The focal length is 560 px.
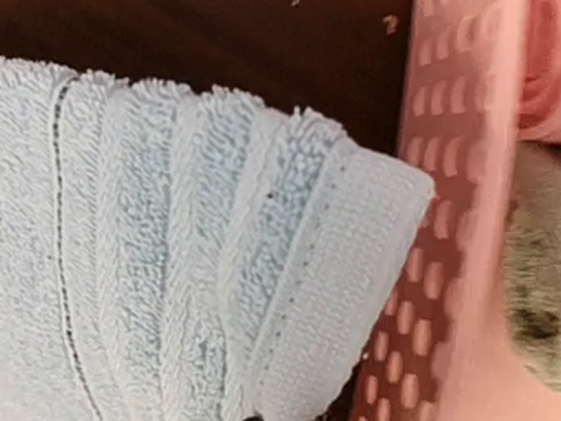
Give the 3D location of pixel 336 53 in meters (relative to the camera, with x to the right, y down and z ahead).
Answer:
(0.018, -0.050, 0.173)

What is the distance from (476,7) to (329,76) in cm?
6.6

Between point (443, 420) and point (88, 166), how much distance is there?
4.01 inches

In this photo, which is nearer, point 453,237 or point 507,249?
point 453,237

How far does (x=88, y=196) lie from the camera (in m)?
0.14

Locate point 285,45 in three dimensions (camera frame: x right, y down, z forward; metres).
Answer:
(0.002, -0.052, 0.171)

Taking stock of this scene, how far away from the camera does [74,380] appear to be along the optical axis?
0.528 feet

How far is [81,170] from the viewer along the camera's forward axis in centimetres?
13.7

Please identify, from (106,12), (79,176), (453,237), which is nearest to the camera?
(453,237)

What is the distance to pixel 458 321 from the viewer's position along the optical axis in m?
0.10

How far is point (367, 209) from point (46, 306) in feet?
0.35

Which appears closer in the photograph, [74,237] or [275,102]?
[74,237]

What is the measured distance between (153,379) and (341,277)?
72mm

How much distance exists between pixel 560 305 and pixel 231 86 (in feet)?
0.39

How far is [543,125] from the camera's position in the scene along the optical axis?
0.14m

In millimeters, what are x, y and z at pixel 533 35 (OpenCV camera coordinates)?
(74, -49, 145)

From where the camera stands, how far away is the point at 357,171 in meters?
0.10

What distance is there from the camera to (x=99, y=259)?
0.14m

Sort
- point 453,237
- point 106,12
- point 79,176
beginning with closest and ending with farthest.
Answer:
1. point 453,237
2. point 79,176
3. point 106,12

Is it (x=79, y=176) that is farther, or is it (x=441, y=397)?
(x=79, y=176)

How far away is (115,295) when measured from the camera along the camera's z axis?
142mm

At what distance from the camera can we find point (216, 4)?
16.6 centimetres
